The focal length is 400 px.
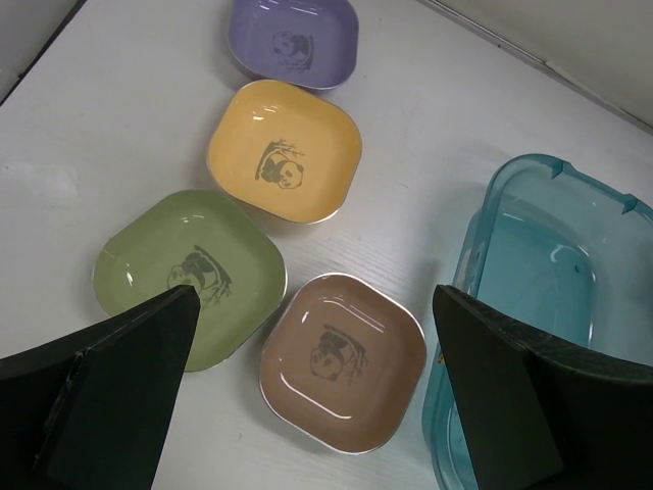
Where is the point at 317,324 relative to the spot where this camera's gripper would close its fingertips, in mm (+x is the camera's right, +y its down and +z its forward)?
(-5, 56, 244)

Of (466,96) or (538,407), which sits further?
(466,96)

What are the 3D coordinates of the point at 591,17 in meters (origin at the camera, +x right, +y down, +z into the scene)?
(0.341, -0.303, 0.515)

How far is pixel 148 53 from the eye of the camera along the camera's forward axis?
0.420 m

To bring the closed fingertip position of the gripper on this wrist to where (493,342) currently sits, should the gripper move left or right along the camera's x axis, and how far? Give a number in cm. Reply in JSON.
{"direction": "right", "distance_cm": 4.7}

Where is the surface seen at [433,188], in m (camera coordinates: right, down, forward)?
(0.122, -0.073, 0.470)

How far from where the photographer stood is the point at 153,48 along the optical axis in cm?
42.3

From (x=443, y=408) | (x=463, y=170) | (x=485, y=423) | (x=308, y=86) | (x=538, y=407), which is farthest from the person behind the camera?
(x=463, y=170)

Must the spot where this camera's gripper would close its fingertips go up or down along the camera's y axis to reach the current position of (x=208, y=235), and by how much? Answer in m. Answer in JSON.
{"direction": "up", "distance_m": 0.031}

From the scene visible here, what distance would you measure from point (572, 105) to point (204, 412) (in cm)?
62.0

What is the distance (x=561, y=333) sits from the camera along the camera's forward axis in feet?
1.527

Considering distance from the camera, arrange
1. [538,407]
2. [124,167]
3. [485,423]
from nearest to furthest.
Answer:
[538,407] → [485,423] → [124,167]

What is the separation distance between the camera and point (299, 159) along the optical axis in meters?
0.431

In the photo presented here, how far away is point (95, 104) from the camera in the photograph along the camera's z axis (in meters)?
0.392

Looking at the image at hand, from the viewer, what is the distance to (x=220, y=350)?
0.354 meters

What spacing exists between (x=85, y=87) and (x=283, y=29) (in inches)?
8.83

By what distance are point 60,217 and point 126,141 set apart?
0.311ft

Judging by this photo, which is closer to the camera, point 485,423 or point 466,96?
point 485,423

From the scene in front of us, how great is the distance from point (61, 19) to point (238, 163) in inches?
10.12

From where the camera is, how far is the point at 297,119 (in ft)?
1.423

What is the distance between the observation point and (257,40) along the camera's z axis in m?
0.451

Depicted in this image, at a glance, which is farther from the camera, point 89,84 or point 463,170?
point 463,170

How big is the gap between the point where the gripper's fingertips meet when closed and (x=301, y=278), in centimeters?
25.4

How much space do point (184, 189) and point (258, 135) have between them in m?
0.097

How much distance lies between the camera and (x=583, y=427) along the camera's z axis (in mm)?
64

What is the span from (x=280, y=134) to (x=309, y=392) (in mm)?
268

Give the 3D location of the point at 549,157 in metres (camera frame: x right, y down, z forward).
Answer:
(0.234, -0.099, 0.421)
